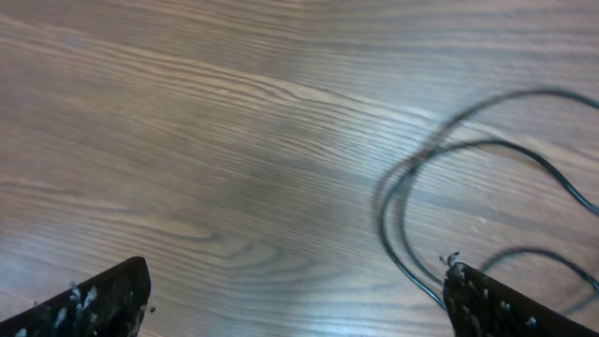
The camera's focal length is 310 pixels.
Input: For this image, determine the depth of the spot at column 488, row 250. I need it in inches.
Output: 10.9 inches
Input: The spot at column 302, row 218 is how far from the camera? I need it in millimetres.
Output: 293 millimetres
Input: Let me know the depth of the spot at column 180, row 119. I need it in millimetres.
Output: 304 millimetres
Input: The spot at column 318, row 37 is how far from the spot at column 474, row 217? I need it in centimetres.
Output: 22.3 centimetres
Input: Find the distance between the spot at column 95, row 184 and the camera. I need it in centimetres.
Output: 31.4 centimetres
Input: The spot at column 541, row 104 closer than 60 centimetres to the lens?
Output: Yes
